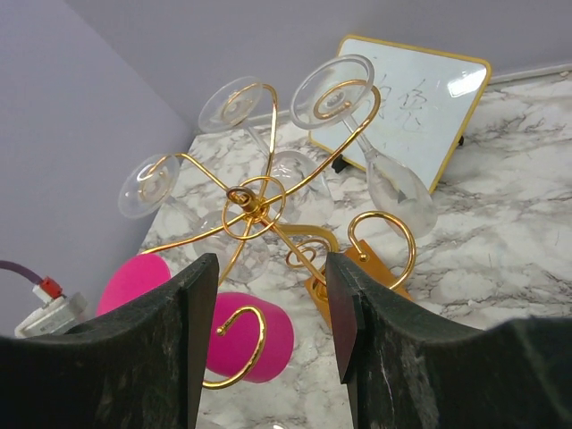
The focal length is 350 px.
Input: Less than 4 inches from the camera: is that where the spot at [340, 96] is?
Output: No
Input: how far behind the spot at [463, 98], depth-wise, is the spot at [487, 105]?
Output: Approx. 4.3 inches
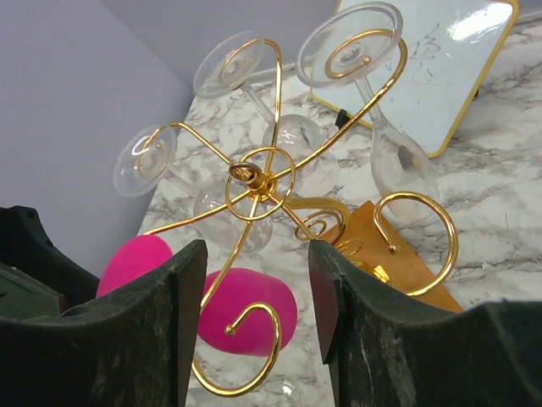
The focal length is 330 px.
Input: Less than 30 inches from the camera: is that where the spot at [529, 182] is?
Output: Yes
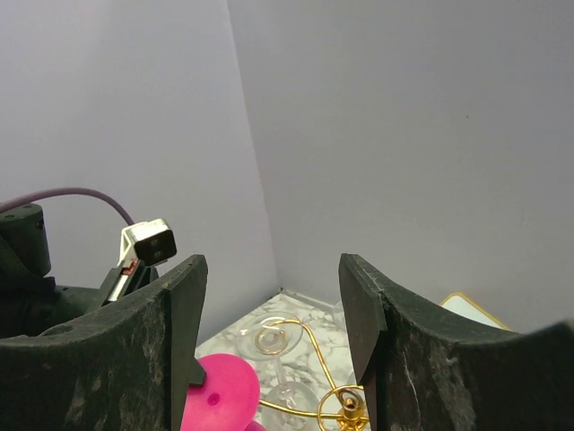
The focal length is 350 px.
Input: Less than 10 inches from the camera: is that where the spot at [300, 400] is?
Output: No
